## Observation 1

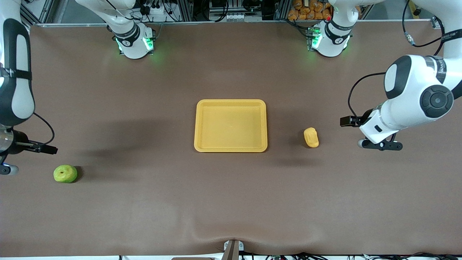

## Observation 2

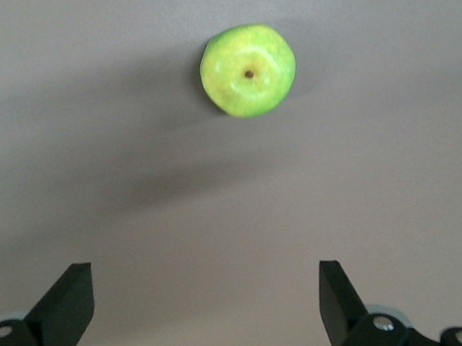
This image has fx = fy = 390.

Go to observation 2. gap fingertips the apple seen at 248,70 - 0.187 meters
